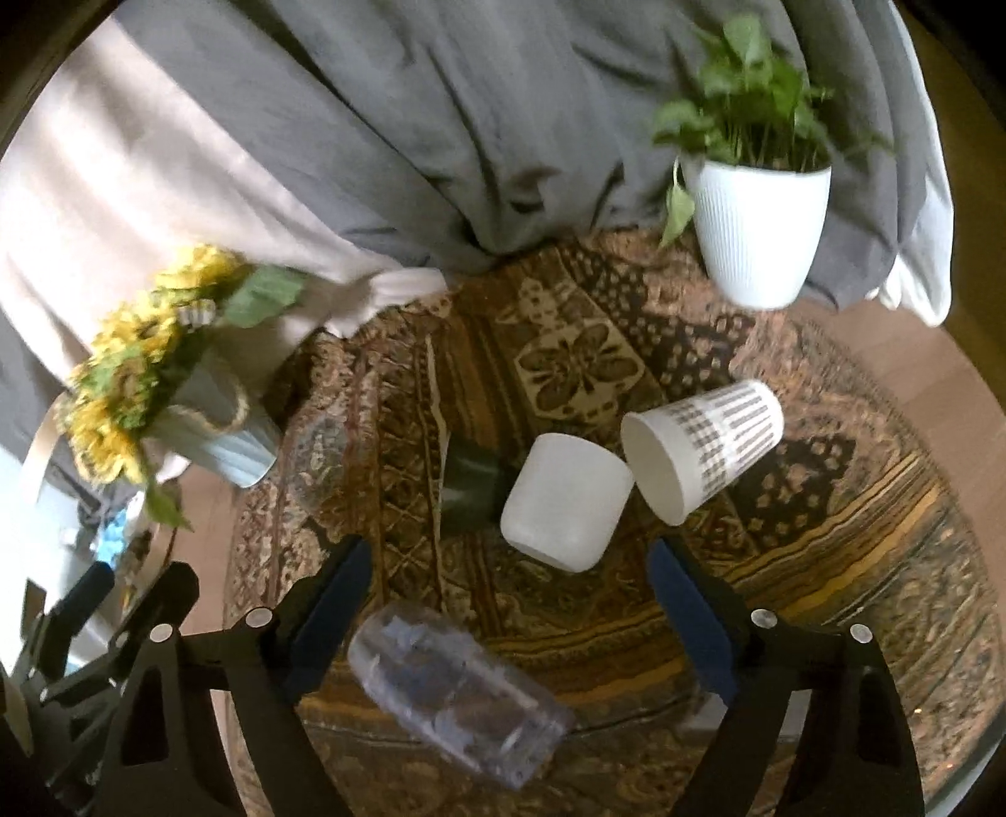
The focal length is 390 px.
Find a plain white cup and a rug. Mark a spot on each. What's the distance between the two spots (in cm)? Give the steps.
Plain white cup: pixel (571, 492), depth ≈ 20.4 cm
Rug: pixel (627, 352), depth ≈ 32.6 cm
Difference in the image plane ≈ 12.5 cm
Depth difference = 32.6 - 20.4 = 12.2 cm
Straight-line distance = √(difference in the image plane² + depth difference²) = √(12.5² + 12.2²) = 17.5 cm
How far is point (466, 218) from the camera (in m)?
0.35
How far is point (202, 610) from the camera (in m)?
0.32
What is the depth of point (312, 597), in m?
0.08
